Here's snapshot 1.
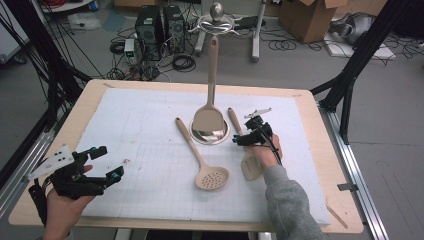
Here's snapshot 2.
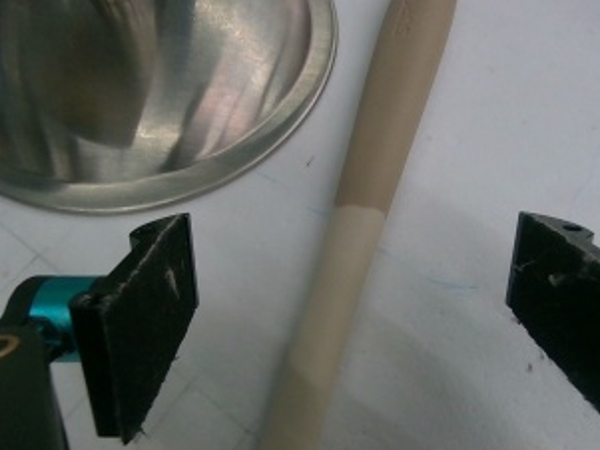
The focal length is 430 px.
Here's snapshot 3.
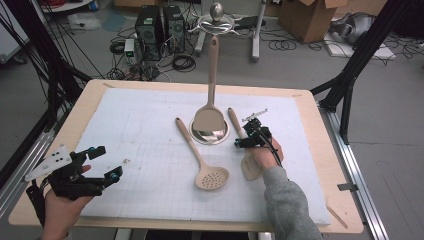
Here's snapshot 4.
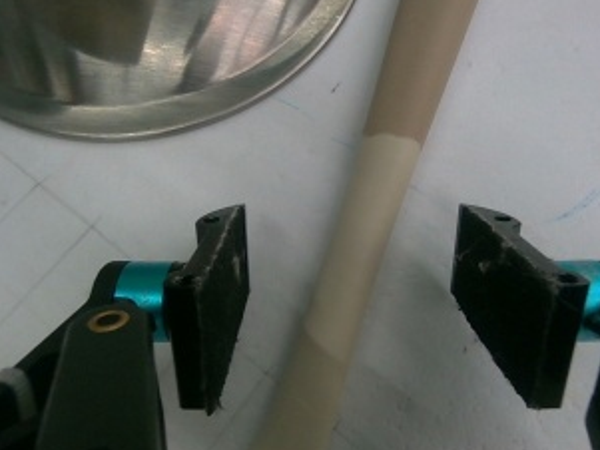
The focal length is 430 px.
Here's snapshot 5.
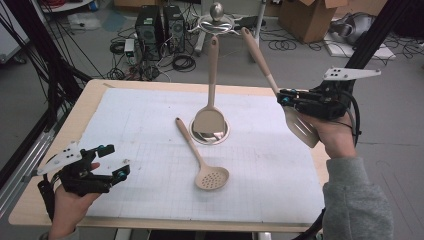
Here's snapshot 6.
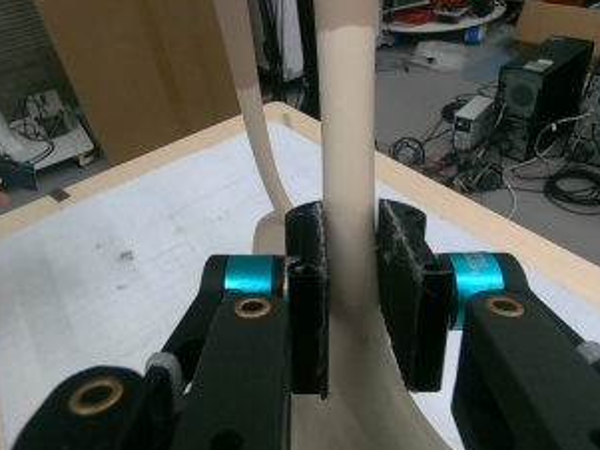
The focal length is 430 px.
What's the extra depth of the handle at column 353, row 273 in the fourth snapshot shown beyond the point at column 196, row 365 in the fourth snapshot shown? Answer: 33 mm
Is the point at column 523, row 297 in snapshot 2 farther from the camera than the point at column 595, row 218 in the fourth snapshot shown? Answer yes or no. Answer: no
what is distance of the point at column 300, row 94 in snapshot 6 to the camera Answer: 2251 mm
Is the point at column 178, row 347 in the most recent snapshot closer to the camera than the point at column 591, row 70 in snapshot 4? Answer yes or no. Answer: yes
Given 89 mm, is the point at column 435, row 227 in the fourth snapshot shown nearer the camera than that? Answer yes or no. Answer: no
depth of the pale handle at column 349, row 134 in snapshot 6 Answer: 99 mm
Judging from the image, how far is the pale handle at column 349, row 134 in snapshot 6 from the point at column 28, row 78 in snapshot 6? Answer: 2772 mm
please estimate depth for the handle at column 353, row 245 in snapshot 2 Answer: 115 mm
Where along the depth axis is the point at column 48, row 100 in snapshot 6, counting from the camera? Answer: 2210 mm
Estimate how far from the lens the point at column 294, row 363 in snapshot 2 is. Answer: 110 mm
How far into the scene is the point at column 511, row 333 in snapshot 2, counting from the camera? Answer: 117 mm
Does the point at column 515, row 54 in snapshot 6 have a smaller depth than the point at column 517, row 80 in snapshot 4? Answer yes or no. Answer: no
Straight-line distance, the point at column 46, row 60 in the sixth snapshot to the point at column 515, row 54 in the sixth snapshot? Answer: 2603 mm
